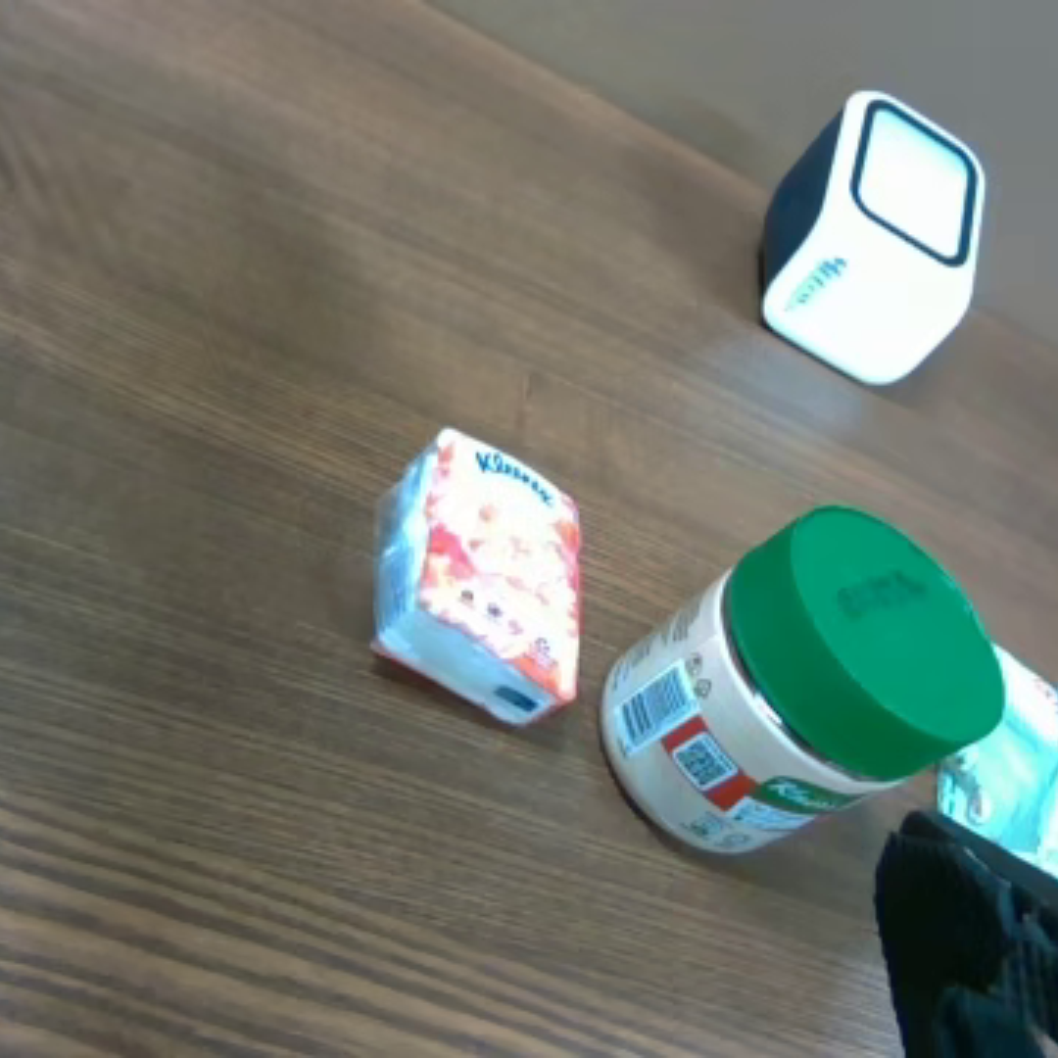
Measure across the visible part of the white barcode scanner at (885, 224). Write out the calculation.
Actual size: about 13.7 cm
Opposite edges: (812, 354), (940, 129)
Size in pixels = sqrt((940 - 812)^2 + (354 - 129)^2) = 259 px
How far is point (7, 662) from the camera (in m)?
0.222
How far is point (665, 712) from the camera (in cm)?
25.1
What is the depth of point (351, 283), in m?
0.361
